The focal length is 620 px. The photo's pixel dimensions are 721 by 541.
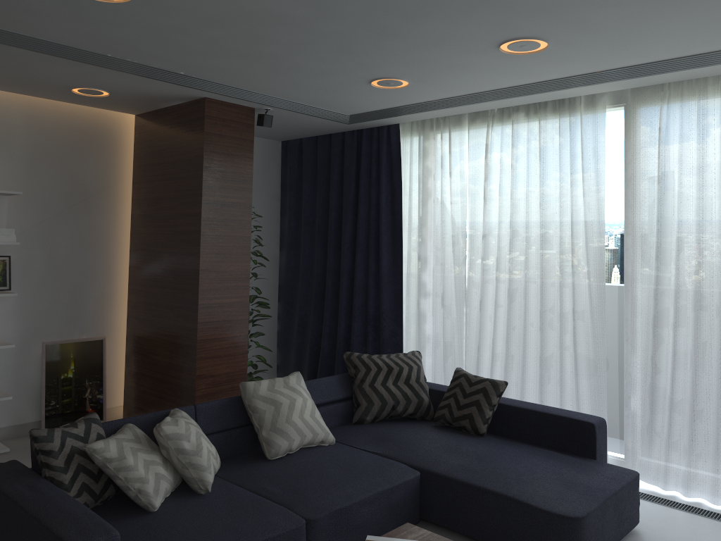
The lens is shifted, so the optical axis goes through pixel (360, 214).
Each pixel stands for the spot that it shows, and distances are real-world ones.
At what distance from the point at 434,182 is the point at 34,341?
3376 millimetres

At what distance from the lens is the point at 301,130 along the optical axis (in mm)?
5812

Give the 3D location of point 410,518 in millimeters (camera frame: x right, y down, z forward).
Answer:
(260, 1566, 3213)

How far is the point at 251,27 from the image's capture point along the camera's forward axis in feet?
10.1

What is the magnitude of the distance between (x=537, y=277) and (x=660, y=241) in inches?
37.5

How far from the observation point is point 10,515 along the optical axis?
92.5 inches

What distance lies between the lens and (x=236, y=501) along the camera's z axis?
2827mm

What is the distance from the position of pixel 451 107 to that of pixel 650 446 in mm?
2651

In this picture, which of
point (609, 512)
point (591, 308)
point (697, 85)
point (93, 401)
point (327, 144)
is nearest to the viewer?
point (609, 512)

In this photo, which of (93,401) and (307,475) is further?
(93,401)

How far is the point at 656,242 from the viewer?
3.91 metres

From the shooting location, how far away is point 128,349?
202 inches

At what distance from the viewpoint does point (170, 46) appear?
340 centimetres

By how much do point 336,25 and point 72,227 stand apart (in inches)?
122

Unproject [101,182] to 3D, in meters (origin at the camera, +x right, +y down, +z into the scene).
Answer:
(-2.15, -0.27, 5.15)

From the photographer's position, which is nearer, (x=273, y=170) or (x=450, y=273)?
(x=450, y=273)

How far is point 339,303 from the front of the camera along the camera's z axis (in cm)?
572

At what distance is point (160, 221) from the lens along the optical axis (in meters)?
4.89

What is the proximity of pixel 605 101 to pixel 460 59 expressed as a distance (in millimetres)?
1376

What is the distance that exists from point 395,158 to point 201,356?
230 cm

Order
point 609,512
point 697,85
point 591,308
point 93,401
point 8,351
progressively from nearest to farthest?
point 609,512 < point 697,85 < point 591,308 < point 8,351 < point 93,401

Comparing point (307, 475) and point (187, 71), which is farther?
point (187, 71)

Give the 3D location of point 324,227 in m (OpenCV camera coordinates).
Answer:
(-0.34, 0.12, 5.99)
